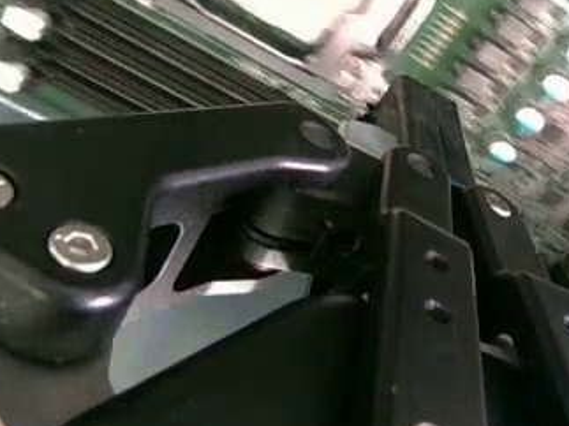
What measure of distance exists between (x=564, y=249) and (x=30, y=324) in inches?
8.96

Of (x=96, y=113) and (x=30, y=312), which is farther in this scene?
(x=96, y=113)

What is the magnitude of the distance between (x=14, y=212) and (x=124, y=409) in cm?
2.4

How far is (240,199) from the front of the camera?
0.354 feet

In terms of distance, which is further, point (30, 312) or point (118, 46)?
point (118, 46)

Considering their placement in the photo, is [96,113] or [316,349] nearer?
[316,349]

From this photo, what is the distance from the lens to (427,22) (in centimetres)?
21.3

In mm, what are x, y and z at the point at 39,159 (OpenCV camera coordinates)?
(-28, -6, 84)

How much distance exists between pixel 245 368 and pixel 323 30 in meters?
0.157

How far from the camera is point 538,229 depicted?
25.4 centimetres

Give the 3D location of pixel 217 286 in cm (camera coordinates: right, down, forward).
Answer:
(-1.0, 1.1, 10.7)

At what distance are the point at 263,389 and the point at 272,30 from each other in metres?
0.163

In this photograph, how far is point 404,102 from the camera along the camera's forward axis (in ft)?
0.463

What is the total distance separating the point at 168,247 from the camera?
99 millimetres

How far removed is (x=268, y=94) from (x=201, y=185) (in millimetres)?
145

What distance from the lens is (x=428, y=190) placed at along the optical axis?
0.110m

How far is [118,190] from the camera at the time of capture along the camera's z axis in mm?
84

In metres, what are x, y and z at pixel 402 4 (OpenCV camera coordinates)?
(0.036, -0.063, 0.207)

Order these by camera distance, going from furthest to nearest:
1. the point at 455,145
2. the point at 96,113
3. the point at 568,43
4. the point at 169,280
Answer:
the point at 96,113
the point at 568,43
the point at 455,145
the point at 169,280

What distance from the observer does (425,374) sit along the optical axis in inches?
2.81

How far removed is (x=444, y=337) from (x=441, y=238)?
2.1 centimetres

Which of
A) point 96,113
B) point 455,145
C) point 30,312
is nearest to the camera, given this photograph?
point 30,312

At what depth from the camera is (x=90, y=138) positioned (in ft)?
0.297
